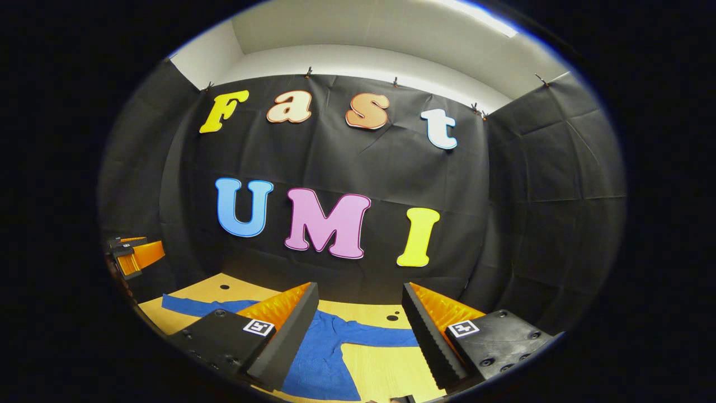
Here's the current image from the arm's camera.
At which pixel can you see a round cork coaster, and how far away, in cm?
I can't tell, because I don't see any round cork coaster.
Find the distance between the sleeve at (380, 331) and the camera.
58.8 cm
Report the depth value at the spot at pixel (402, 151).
78.0 cm
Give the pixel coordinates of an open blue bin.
I don't see any open blue bin in this image.
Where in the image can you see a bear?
I can't answer that: there isn't a bear in the photo.
